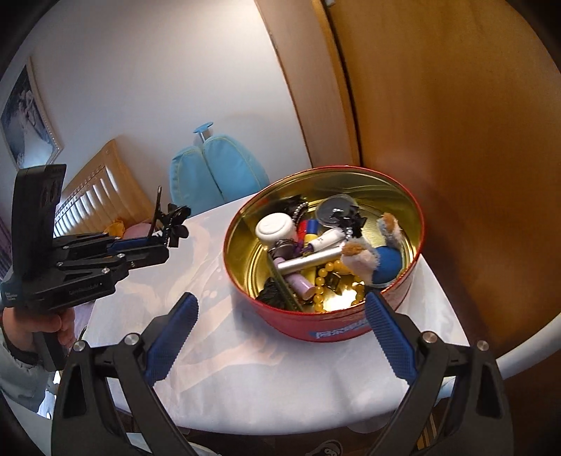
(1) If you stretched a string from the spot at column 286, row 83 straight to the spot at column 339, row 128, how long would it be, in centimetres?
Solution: Just about 68.2cm.
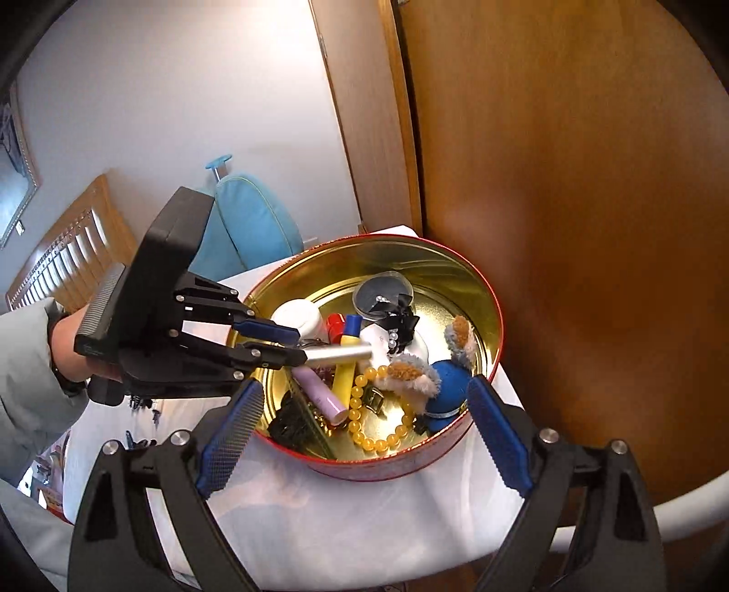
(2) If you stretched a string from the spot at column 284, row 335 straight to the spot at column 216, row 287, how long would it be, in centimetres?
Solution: Just about 7.7cm.
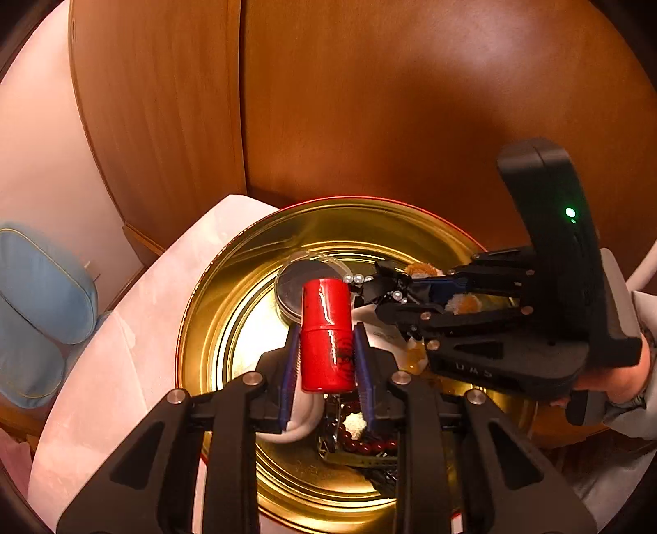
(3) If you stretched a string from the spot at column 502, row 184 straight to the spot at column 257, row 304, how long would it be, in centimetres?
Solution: Just about 26.8cm.
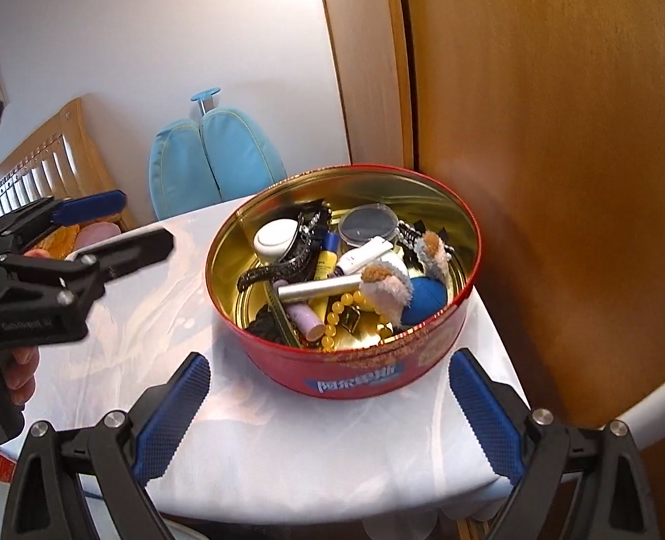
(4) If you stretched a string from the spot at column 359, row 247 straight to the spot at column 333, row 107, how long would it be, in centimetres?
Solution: Just about 96.2cm.
